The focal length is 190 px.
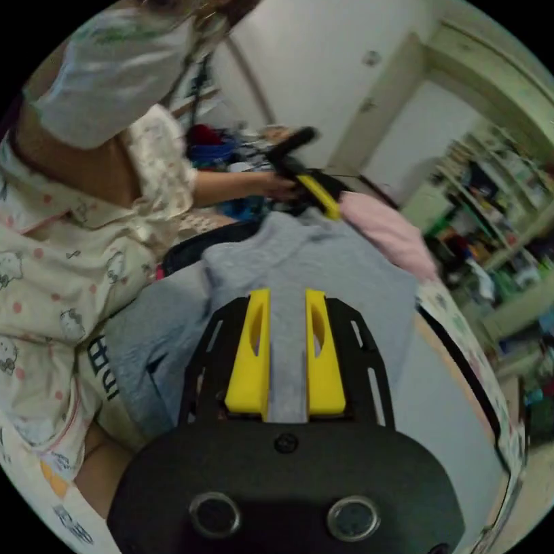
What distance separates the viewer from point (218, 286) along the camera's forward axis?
1.128 feet

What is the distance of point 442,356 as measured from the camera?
1.503 ft

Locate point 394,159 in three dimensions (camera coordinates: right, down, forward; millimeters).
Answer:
(2108, -2215, 2803)

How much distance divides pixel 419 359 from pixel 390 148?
153.16 inches

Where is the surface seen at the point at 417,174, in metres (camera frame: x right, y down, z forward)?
(2.457, -1.875, 2.619)

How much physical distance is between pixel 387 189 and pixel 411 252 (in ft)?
10.68

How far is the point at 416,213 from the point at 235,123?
2792mm

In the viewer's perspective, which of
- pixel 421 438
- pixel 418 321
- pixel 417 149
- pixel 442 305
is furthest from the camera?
pixel 417 149

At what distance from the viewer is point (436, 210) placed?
2.22 meters

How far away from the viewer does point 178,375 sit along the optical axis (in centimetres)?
25.3

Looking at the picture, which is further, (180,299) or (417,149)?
(417,149)

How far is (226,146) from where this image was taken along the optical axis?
1.16 metres

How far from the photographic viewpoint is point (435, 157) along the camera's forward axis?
2251 millimetres

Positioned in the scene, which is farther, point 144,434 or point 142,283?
point 142,283

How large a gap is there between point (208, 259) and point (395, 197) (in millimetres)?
3923

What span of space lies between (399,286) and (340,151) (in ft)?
9.62

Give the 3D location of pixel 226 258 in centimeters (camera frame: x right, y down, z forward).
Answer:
(-10.4, -3.9, 39.1)

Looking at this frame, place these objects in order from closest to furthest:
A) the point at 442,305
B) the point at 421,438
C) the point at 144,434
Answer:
the point at 144,434 < the point at 421,438 < the point at 442,305

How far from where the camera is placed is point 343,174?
3.21 meters

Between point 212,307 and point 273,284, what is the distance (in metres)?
0.13

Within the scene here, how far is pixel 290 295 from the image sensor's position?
0.38 metres

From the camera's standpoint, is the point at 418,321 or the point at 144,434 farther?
the point at 418,321

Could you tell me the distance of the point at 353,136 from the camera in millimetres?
2395
